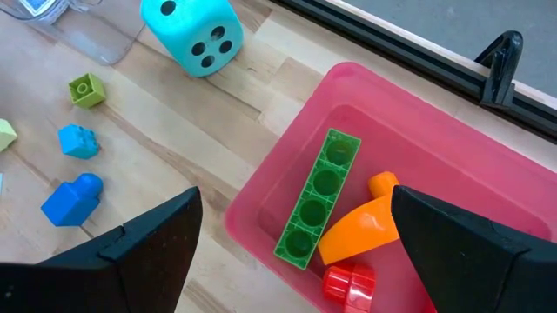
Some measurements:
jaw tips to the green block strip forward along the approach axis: 13.0 centimetres
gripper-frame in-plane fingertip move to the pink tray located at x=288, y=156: right by 0.1 centimetres, down by 5.4 centimetres
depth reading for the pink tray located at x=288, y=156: 30.9 centimetres
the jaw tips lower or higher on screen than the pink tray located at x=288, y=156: lower
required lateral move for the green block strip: right
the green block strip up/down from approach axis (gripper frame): down by 7.7 centimetres
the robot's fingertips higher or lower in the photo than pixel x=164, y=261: higher
